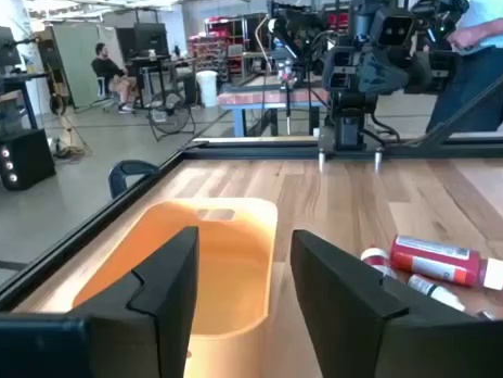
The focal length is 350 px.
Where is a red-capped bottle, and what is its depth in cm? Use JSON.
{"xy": [442, 262], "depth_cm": 34.2}
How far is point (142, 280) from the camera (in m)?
0.071
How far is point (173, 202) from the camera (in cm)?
39.9
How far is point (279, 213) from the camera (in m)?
0.534
